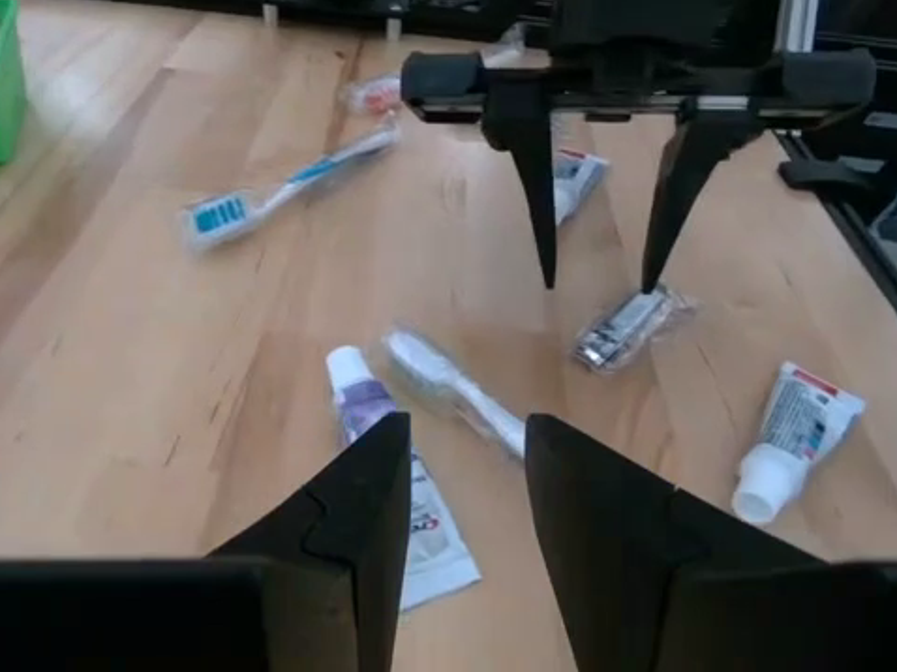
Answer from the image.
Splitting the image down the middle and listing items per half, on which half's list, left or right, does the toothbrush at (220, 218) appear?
Left.
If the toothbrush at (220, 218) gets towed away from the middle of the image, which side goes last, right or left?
Right.
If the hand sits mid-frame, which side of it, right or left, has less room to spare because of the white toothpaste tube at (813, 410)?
Right.
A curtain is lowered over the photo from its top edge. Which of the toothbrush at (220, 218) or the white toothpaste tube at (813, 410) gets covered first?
The toothbrush.
